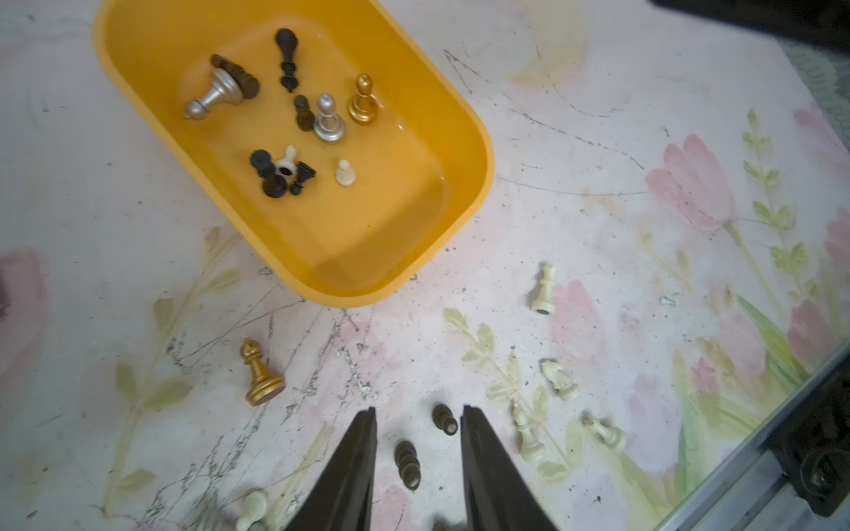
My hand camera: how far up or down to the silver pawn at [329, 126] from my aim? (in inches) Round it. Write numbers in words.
up by three inches
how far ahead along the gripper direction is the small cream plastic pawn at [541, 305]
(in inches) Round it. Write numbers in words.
six inches
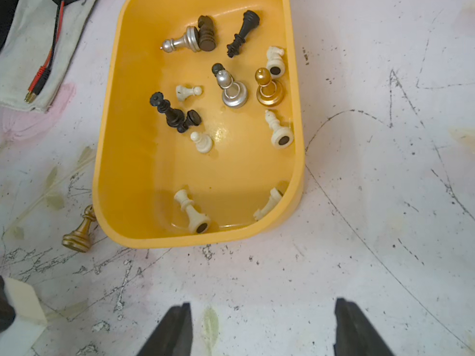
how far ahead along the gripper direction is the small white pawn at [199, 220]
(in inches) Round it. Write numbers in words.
six inches
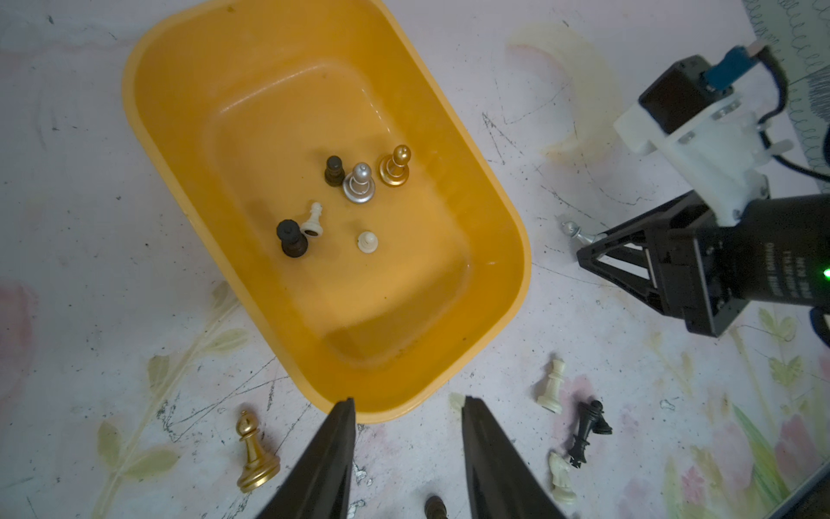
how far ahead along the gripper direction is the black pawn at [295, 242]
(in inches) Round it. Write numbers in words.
four inches
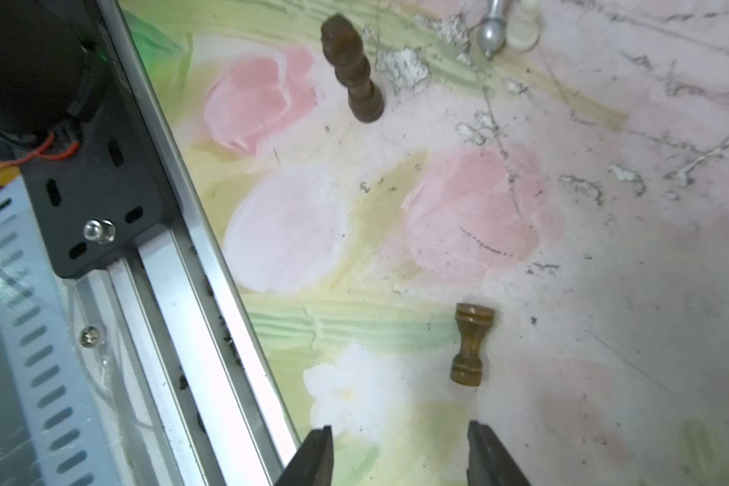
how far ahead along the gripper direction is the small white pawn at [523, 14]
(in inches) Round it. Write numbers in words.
five inches
